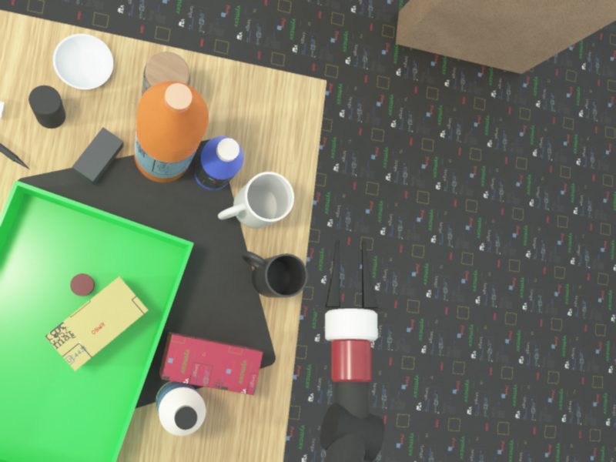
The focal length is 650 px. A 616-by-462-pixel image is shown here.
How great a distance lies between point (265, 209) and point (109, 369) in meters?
0.35

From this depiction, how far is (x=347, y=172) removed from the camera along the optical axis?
6.898ft

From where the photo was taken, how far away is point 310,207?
1.09 m

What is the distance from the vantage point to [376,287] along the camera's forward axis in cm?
208.8

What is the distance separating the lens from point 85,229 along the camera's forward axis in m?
0.98

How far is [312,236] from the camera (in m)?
2.05

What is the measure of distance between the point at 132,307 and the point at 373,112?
1.41 meters

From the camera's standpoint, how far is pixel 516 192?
2269mm

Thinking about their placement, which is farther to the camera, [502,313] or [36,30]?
[502,313]

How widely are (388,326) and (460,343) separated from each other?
26.3 centimetres

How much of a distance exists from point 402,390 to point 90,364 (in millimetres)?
1315

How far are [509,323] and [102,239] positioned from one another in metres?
1.61

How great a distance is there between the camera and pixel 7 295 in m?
0.94

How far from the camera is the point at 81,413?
37.56 inches

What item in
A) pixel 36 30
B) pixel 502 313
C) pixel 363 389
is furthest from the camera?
pixel 502 313

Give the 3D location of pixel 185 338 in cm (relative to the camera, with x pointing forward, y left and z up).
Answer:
(93.3, 17.7, -15.5)

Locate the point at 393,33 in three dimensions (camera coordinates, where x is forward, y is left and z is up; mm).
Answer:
(2201, -293, 674)

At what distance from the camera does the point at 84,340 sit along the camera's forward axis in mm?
896

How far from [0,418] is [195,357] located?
0.952 feet

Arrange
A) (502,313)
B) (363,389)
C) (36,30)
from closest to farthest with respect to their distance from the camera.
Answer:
1. (363,389)
2. (36,30)
3. (502,313)

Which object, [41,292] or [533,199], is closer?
[41,292]

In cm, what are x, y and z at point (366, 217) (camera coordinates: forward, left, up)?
(210.4, -19.0, 4.4)

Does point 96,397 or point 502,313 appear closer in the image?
point 96,397
